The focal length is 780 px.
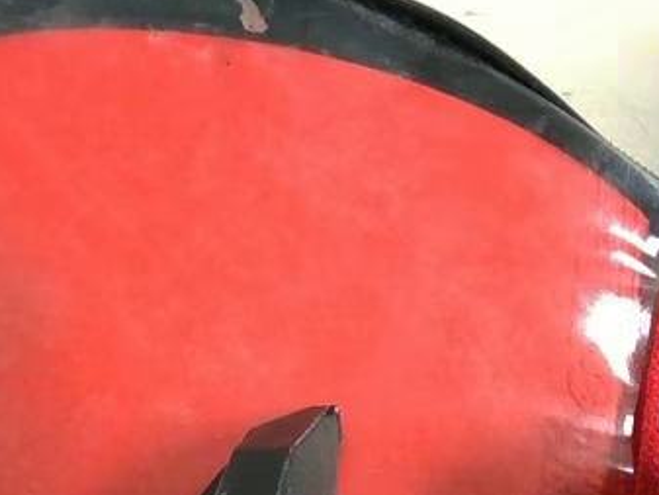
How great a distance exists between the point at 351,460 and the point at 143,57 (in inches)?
3.29

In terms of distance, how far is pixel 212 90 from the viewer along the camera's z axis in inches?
5.79

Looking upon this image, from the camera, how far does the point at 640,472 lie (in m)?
0.112

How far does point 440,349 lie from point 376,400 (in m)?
0.015

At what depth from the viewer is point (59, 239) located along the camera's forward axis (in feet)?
0.414

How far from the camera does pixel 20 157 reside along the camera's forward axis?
0.134m

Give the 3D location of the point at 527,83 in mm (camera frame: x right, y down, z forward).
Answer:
(38, -32, 150)

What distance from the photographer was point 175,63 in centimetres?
14.9

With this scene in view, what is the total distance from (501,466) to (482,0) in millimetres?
127

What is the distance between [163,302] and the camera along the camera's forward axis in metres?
0.124

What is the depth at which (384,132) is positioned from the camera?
0.145 metres

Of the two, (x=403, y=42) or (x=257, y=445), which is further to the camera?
(x=403, y=42)

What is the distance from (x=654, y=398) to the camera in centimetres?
12.0

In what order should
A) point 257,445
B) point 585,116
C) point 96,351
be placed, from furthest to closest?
1. point 585,116
2. point 96,351
3. point 257,445

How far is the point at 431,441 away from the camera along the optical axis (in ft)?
0.375

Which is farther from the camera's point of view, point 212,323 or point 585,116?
point 585,116

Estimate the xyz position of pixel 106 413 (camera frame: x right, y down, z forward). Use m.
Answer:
(-0.031, 0.024, 0.111)

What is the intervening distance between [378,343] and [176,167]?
4.7 cm

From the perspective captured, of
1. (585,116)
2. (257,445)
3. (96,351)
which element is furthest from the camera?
(585,116)

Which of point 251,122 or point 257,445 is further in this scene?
point 251,122

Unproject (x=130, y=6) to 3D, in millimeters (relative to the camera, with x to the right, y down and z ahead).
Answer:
(-35, -43, 151)

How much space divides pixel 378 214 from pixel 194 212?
0.102ft
